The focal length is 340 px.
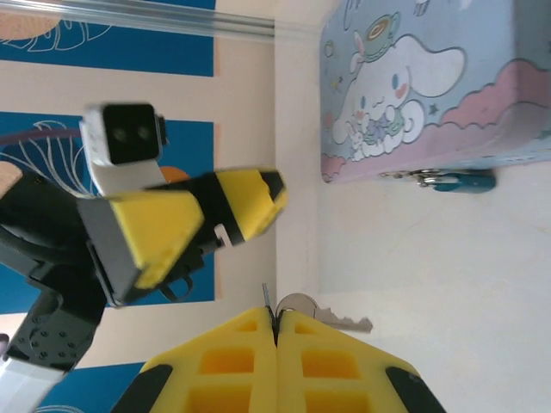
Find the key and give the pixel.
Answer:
(331, 318)

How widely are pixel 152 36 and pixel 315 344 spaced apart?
33.81 inches

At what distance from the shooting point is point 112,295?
0.195 meters

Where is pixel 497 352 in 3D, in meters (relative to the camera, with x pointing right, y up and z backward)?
(0.135, -0.088, -0.203)

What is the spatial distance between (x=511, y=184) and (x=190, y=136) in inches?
27.00

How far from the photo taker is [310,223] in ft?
1.729

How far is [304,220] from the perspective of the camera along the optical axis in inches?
21.87

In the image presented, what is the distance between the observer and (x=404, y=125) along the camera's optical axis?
172 millimetres

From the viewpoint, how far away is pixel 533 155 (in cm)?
15.6

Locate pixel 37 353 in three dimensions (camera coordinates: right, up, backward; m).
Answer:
(-0.206, -0.128, -0.292)

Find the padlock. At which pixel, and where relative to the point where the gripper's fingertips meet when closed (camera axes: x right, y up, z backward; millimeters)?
(454, 179), offset (105, 50, -105)

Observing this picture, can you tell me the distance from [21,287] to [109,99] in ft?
1.432

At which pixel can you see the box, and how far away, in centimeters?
(413, 77), 16.4 centimeters

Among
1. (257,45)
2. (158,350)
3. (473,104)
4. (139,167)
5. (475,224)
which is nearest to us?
(473,104)

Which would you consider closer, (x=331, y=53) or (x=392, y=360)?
(x=392, y=360)

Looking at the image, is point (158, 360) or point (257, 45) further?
point (257, 45)

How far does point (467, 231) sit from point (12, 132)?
33.03 inches

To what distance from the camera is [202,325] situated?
0.766 meters

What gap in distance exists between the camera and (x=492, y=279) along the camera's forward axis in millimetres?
206

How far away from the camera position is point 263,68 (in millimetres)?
821
